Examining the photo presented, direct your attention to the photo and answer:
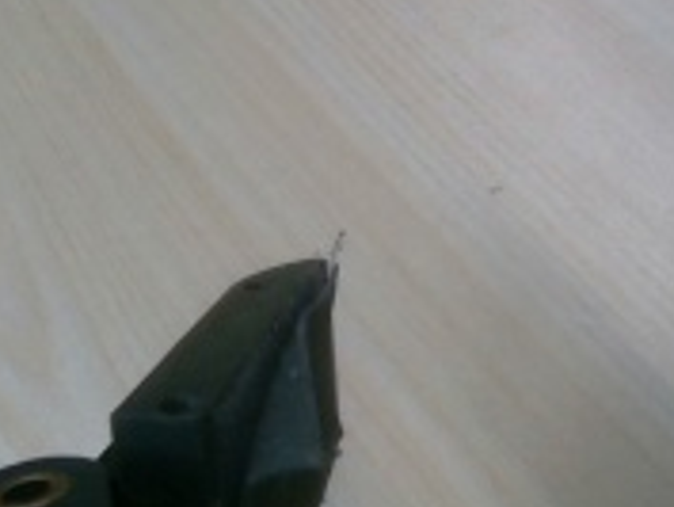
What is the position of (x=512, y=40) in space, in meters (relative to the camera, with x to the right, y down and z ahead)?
(0.035, -0.042, 0.160)

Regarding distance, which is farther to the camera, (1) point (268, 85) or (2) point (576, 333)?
(1) point (268, 85)

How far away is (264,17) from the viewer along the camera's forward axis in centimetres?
18.5

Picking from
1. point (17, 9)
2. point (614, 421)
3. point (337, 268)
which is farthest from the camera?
point (17, 9)

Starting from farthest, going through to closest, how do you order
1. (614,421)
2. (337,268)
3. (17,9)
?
(17,9)
(337,268)
(614,421)

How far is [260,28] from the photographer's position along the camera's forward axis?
184 mm

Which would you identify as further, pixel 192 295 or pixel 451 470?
pixel 192 295

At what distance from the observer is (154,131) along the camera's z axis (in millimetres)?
185

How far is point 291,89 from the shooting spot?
0.577 ft

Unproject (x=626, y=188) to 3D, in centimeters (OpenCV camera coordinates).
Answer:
(5.1, -1.2, 14.1)

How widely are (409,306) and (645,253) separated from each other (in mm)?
43

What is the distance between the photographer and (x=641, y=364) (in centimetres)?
13.1

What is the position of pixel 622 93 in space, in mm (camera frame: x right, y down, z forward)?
(53, -30, 148)

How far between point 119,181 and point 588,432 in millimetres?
109

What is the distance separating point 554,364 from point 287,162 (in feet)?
0.222

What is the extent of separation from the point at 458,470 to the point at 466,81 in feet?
0.243

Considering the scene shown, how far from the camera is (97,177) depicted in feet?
0.612

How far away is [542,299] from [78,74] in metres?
0.118

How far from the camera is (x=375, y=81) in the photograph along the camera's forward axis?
169mm

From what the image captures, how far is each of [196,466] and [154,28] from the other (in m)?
0.146

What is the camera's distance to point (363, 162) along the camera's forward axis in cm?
16.3

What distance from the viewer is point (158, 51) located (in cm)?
19.3
